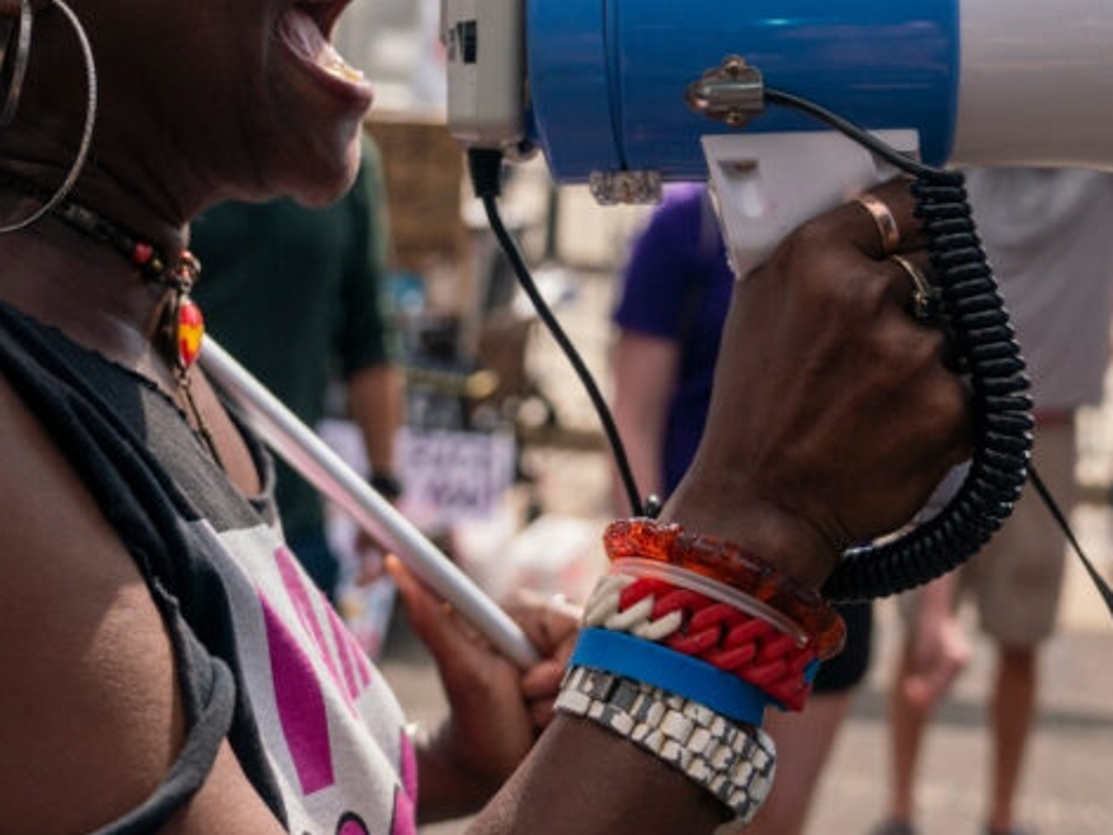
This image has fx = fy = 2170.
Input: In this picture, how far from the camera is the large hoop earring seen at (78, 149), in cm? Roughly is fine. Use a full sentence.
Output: Looking through the camera, the large hoop earring seen at (78, 149) is about 74 cm away.
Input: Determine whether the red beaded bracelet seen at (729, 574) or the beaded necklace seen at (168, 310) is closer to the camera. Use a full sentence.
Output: The nearer to the camera, of the red beaded bracelet seen at (729, 574) and the beaded necklace seen at (168, 310), is the red beaded bracelet.
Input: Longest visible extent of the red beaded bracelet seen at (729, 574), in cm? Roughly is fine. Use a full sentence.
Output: The overall length of the red beaded bracelet seen at (729, 574) works out to 8 cm.
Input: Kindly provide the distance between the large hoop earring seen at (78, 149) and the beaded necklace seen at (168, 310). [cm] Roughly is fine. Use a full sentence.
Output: The Euclidean distance from the large hoop earring seen at (78, 149) to the beaded necklace seen at (168, 310) measures 9 cm.
